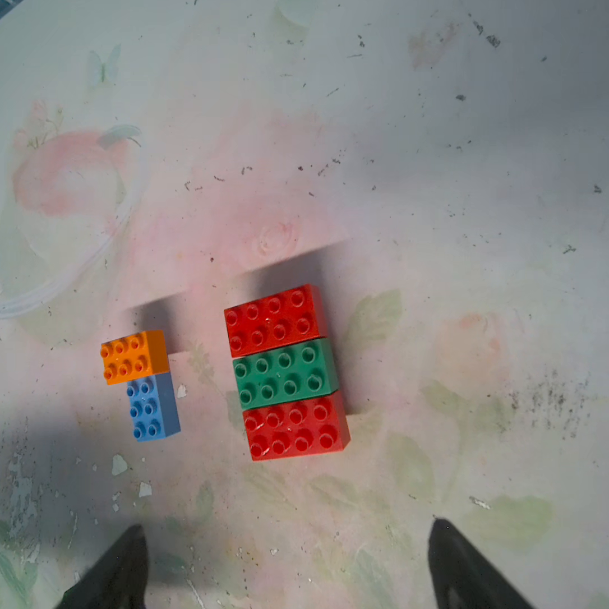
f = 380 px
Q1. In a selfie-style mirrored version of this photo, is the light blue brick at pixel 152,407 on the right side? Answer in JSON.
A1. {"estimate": "yes"}

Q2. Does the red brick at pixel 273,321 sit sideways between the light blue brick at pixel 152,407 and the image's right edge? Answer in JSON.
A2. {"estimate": "yes"}

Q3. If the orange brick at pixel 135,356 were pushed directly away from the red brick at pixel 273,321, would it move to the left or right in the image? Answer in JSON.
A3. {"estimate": "left"}

